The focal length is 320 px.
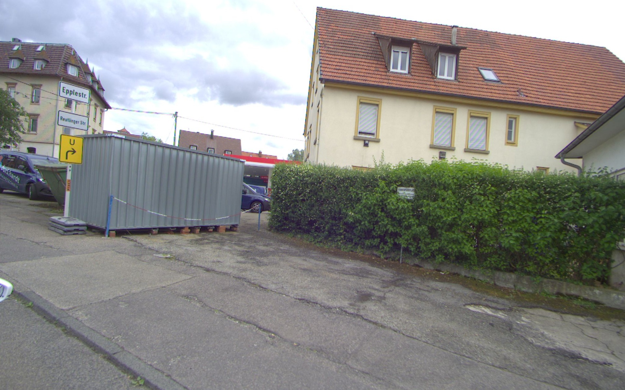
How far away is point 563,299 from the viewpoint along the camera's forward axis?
6.36m

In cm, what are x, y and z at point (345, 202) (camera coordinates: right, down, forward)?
(92, -3, 940)

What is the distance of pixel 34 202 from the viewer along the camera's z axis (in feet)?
39.2

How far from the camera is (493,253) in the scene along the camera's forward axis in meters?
7.38

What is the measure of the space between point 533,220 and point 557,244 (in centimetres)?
66

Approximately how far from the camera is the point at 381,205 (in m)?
8.73

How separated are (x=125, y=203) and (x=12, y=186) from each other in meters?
9.87

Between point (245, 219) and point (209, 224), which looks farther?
point (245, 219)

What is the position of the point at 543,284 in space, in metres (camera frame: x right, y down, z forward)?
(4.73, 1.60, 6.63)

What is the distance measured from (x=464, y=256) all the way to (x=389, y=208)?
2.09 m

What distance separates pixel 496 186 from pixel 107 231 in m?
8.63

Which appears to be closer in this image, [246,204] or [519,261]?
[519,261]

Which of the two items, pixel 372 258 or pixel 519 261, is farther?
pixel 372 258

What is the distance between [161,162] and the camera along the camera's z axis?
798 centimetres

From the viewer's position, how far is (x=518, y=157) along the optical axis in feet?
50.1

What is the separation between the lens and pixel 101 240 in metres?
6.62

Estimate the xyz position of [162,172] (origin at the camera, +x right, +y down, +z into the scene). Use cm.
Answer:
(-376, -76, 799)

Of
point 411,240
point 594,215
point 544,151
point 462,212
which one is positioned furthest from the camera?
point 544,151

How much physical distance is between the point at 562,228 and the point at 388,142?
29.3 feet

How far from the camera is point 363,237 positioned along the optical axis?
30.2ft

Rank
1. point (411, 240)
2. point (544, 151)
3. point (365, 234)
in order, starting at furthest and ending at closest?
point (544, 151), point (365, 234), point (411, 240)

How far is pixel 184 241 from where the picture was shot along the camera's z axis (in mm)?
7719

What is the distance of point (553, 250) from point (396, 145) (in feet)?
29.3
